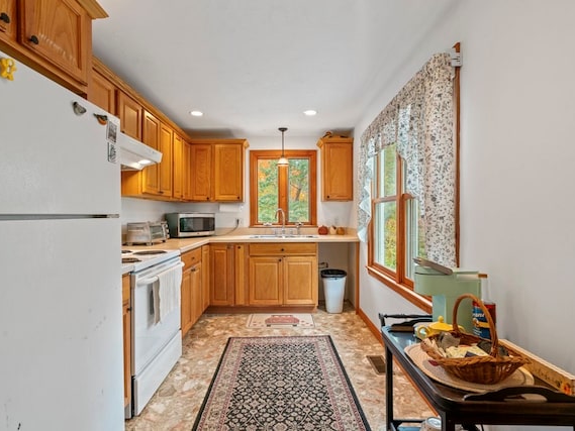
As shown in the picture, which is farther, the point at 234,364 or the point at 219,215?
the point at 219,215

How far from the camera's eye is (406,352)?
1109mm

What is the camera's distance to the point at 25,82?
81cm

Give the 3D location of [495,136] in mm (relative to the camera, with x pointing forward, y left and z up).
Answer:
(1304, -897, 340)

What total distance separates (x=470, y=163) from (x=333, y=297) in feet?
8.33

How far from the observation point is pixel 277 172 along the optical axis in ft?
14.2

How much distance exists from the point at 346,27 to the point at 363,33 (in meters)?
0.14

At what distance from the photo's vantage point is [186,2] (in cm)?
157

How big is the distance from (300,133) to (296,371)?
303 cm

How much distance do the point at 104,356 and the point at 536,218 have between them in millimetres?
1709

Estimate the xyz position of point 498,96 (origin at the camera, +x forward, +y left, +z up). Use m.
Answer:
(1.28, -0.90, 0.51)

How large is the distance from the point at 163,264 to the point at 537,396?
208 centimetres

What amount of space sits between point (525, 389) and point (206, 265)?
309cm

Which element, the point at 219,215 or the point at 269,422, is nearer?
the point at 269,422

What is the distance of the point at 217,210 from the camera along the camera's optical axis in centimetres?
425

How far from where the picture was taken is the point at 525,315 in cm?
114

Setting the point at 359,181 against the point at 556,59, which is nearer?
the point at 556,59

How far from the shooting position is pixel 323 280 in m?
3.73

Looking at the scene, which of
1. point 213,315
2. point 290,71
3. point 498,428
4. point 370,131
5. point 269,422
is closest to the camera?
point 498,428

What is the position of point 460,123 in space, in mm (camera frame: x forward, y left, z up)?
(1560, -893, 476)

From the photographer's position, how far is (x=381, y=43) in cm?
199

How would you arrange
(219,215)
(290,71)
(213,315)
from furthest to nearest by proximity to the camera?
(219,215), (213,315), (290,71)

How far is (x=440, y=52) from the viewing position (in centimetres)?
169
